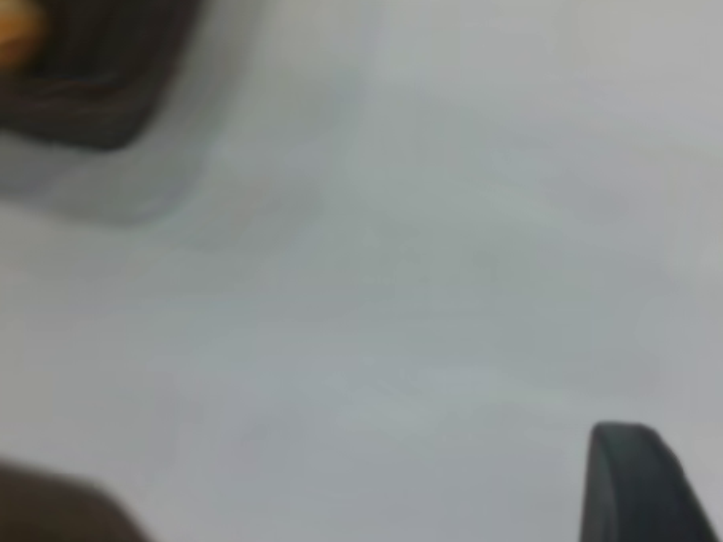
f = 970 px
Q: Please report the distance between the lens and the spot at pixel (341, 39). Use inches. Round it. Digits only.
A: 20
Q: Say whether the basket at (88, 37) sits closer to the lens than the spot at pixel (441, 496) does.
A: No.
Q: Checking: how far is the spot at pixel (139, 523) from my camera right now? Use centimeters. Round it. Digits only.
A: 41
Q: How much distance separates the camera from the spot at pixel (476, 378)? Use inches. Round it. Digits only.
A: 17
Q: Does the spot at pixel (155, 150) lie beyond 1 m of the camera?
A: No.
